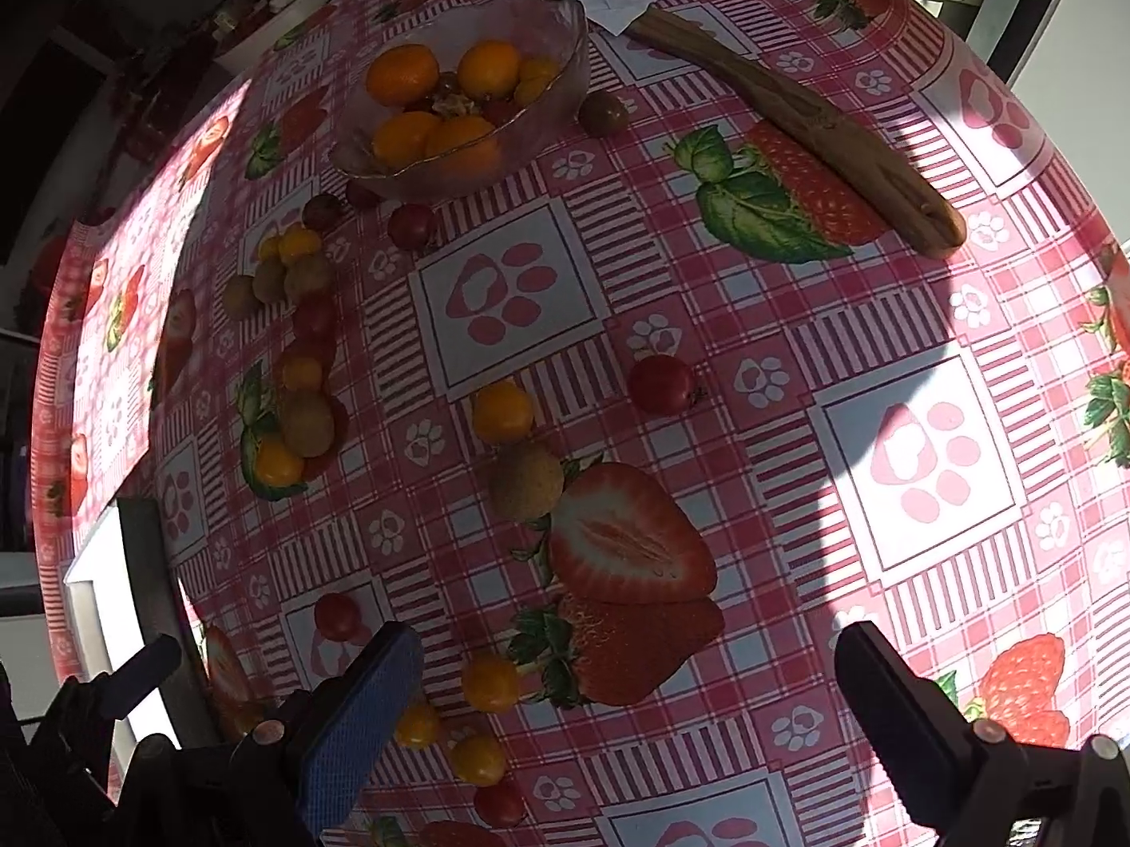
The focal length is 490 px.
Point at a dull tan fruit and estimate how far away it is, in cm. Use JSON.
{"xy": [525, 480], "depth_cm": 15.7}
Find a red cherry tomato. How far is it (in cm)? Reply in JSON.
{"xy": [663, 382], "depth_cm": 15.6}
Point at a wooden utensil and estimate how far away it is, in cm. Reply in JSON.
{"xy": [876, 170], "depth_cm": 15.2}
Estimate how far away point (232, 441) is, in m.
0.207
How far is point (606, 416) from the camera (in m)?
0.173
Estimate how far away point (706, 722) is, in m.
0.162
